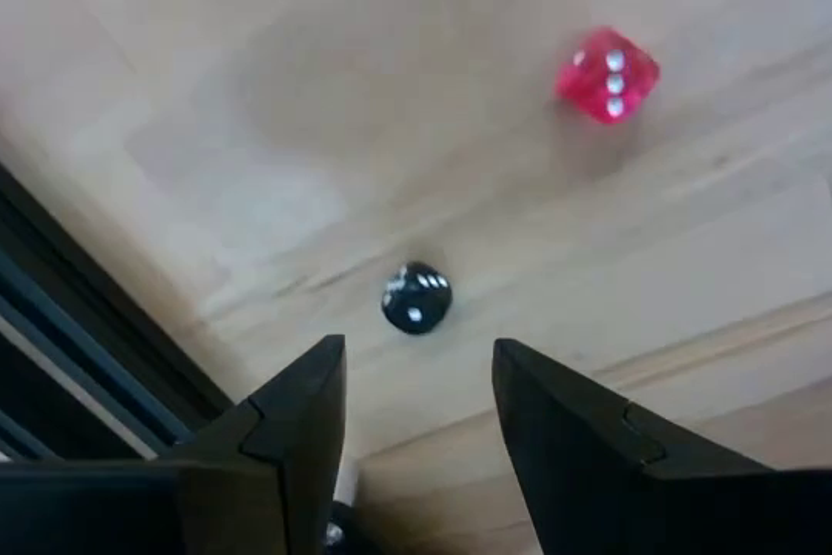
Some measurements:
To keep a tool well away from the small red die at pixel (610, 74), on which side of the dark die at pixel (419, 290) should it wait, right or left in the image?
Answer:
left
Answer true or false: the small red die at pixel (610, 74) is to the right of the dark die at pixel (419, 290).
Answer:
true
